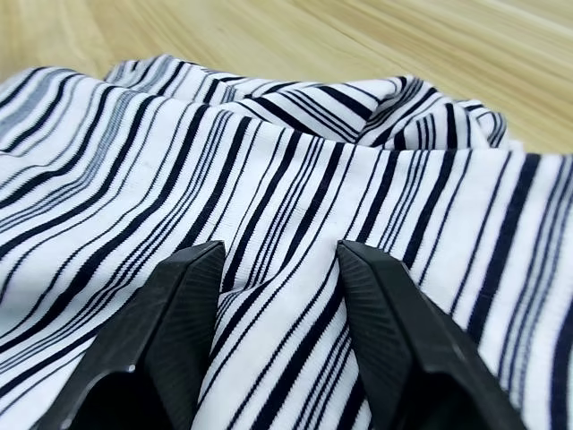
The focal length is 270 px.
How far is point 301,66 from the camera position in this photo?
184 mm

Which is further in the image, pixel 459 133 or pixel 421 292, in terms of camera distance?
pixel 459 133

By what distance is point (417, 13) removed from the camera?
0.735ft

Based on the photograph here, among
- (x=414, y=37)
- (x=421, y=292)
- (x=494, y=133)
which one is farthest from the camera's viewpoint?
(x=414, y=37)

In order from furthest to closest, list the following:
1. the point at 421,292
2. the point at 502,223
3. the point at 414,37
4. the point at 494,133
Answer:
1. the point at 414,37
2. the point at 494,133
3. the point at 502,223
4. the point at 421,292

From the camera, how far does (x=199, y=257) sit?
0.255 feet

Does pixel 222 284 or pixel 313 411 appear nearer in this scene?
pixel 313 411

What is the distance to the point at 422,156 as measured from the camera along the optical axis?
110 mm

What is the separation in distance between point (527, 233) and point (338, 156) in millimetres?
70

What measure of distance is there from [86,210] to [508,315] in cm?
15.2

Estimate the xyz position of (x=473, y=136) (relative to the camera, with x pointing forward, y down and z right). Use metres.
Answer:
(0.109, -0.038, 0.075)

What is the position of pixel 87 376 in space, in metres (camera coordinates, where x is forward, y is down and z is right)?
(0.053, 0.028, -0.039)

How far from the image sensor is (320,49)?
7.76 inches

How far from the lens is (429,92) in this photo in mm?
131

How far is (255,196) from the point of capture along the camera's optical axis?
0.373ft

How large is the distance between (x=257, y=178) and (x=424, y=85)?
0.095 meters

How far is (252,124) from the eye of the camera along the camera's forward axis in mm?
127

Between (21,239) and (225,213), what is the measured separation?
0.243ft

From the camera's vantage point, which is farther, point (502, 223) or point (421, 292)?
point (502, 223)

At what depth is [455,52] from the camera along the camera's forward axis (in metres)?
0.188

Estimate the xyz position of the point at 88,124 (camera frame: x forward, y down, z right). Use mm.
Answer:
(137, -54, -99)

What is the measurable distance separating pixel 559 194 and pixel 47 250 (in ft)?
0.579

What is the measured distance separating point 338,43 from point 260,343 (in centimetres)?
21.5
